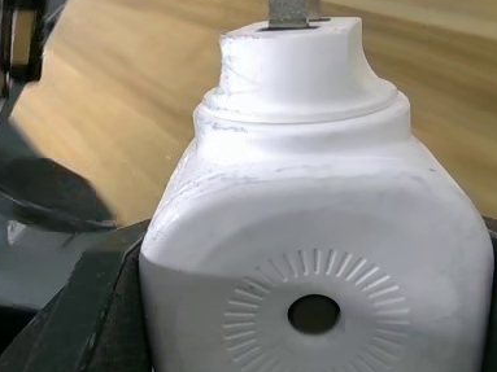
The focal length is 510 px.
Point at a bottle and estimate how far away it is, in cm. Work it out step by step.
Pixel: (318, 255)
Opposite edges: (141, 247), (485, 226)
Span in pixels = sqrt((485 - 141)^2 + (247 - 226)^2) = 345 px
True span: about 5.3 cm
Depth = focal length * true span / span in pixels = 510 * 5.3 / 345 = 7.8 cm
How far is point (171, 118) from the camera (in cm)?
43.4
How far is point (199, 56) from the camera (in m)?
0.437
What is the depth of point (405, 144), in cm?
7.9
